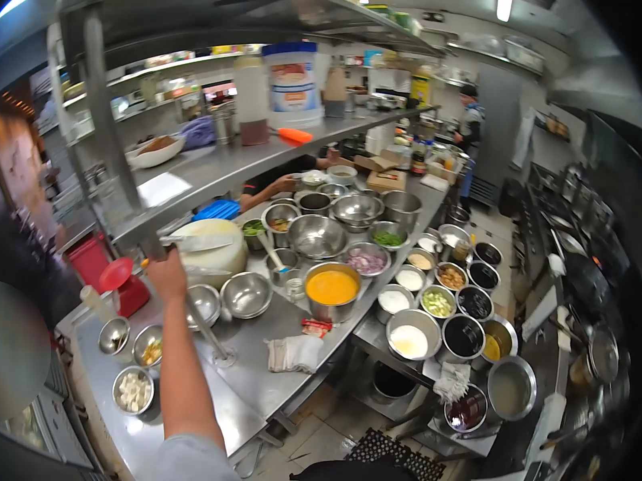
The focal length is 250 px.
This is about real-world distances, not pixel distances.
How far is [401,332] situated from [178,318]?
72.5 centimetres

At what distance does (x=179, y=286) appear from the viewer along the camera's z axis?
37.5 centimetres

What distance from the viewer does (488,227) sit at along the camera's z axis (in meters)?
2.410

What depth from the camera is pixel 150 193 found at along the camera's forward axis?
351mm

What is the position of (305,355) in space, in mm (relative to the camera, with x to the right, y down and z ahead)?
(-37, 302, 598)

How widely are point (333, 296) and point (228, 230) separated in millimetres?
497

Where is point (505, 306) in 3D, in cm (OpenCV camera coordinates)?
(151.5, 50.4, 153.7)

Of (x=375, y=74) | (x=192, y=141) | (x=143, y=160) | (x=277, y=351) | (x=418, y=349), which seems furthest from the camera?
(x=375, y=74)

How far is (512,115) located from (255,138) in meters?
3.374

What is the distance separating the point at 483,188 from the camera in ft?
7.727

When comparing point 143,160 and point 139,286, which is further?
point 139,286

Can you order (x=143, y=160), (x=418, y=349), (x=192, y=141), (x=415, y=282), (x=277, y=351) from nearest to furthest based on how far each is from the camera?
(x=143, y=160) < (x=192, y=141) < (x=277, y=351) < (x=418, y=349) < (x=415, y=282)

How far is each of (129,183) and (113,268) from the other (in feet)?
1.963

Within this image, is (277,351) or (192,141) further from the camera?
(277,351)

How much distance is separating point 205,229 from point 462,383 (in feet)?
3.488

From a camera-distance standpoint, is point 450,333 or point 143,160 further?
point 450,333

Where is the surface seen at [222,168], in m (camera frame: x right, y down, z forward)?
(-0.250, -0.188, 0.581)

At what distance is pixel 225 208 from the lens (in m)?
1.962

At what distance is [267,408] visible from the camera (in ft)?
1.718

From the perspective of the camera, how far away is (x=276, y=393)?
0.558 meters

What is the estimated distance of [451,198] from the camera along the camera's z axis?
67.60 inches

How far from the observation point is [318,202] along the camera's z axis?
110.8cm

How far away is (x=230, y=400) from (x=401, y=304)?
603 millimetres
